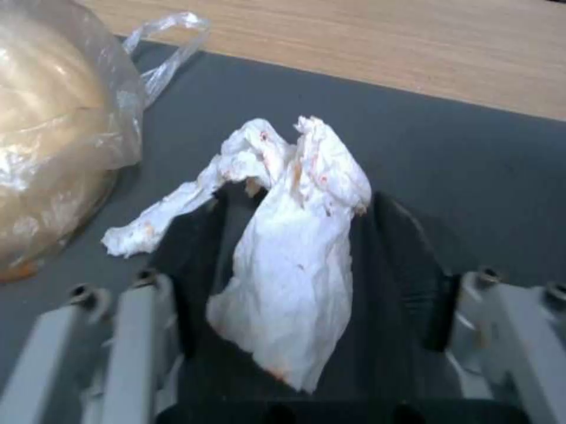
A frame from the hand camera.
**What's the depth to the surface at 493,195, in inches? Say it as you would aloud.**
six inches

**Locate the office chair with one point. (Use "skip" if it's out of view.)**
skip

**Estimate the distance between the camera and the crumpled white tissue seen at 295,235. Report lengths in inches. Say it as you would aloud. (Use "skip" if it's out of view.)**
four inches

**the depth at the surface at 163,106, in inches? Say it as you would aloud.**
six inches

